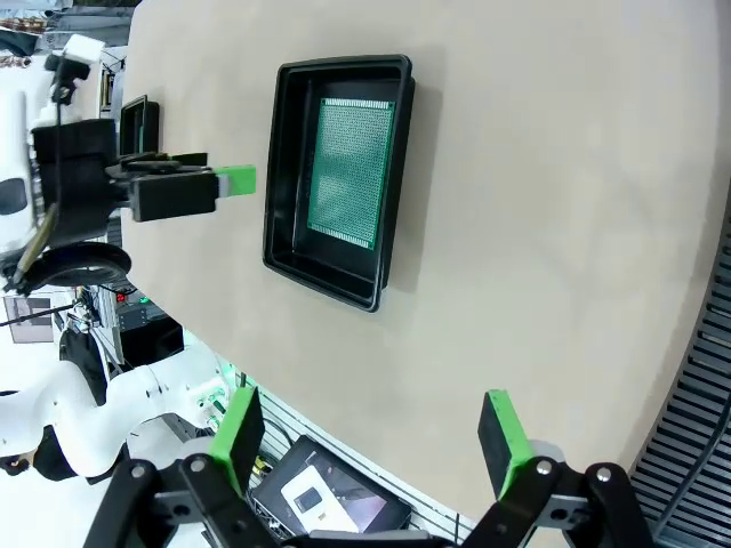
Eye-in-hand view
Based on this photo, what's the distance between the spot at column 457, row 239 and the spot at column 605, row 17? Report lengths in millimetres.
185 mm
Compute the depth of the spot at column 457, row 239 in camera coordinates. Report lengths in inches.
11.1 in
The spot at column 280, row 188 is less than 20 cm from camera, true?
no
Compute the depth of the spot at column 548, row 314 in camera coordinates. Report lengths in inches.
9.8 in
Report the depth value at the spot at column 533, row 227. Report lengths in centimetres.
24.4 cm
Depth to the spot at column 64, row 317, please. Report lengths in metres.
2.023 m
